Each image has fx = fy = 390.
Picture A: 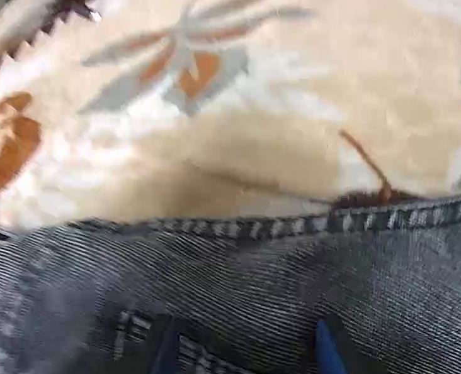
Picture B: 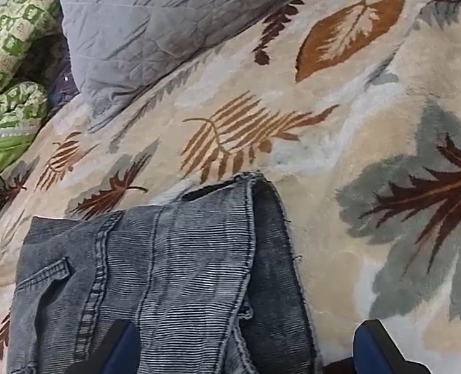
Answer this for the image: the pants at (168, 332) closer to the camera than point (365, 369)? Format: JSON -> {"estimate": false}
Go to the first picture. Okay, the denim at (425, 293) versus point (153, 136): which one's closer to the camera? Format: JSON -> {"estimate": "denim at (425, 293)"}
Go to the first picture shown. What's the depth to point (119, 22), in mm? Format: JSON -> {"estimate_mm": 304}
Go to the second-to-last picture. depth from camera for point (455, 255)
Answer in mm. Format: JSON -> {"estimate_mm": 115}
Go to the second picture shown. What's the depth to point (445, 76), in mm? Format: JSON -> {"estimate_mm": 252}
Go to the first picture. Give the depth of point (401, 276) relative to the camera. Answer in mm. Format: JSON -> {"estimate_mm": 122}
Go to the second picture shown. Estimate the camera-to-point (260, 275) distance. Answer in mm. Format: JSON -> {"estimate_mm": 209}
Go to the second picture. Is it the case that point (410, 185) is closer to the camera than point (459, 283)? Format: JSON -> {"estimate": false}
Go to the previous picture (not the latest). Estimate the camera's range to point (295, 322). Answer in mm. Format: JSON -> {"estimate_mm": 121}
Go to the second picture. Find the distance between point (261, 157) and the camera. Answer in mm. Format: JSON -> {"estimate_mm": 301}
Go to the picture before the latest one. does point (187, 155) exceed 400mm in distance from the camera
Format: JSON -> {"estimate": false}
